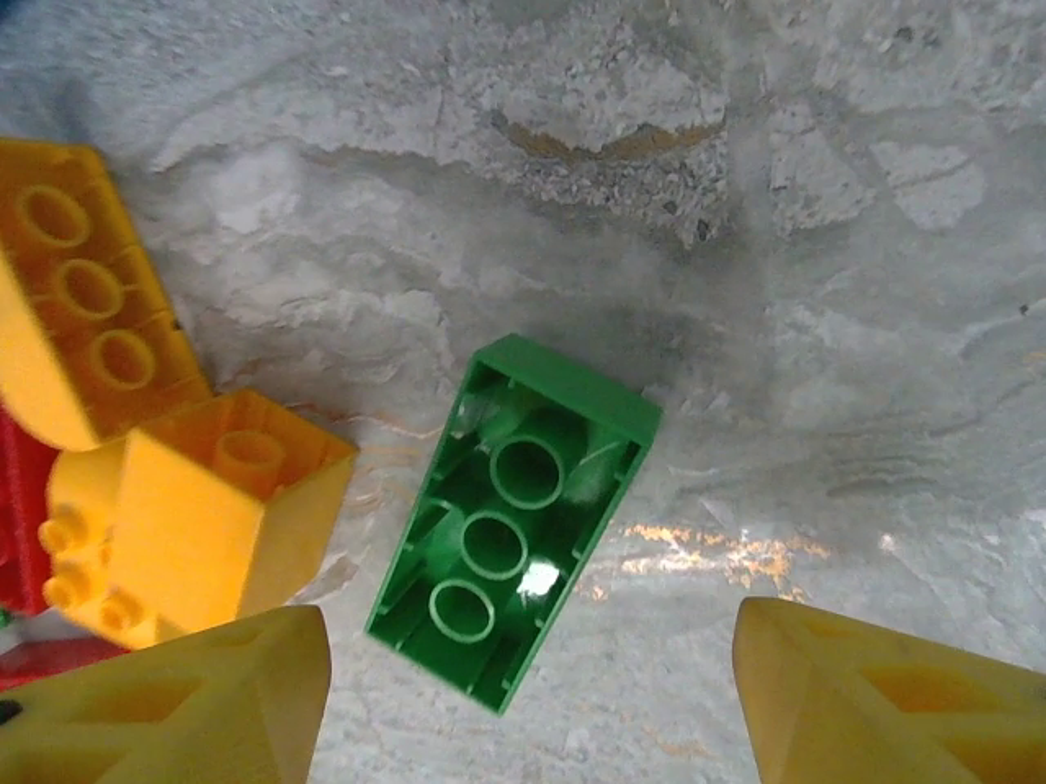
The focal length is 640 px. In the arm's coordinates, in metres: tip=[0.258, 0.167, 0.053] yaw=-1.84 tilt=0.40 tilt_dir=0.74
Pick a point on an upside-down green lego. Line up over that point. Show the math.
Upside-down green lego: at (515, 515)
Going straight down, the gripper lands at: (566, 577)
Error right in the picture ≈ -0.009 m
Error up in the picture ≈ 0.010 m
Picture right, in the arm's axes = (cos(yaw), sin(yaw)) = (cos(-1.84), sin(-1.84)) = (-0.266, -0.964)
Picture up, in the arm's axes = (-sin(yaw), cos(yaw)) = (0.964, -0.266)
Move = error right × picture right + error up × picture up = -0.009 × (-0.266, -0.964) + 0.010 × (0.964, -0.266) = (0.012, 0.006) m
New position = tip + move = (0.258, 0.167) + (0.012, 0.006) = (0.270, 0.173) m
Distance to move = √(0.012² + 0.006²) = 0.013 m
Lined up already (within 0.02 m)? 0.013 < 0.02, so yes
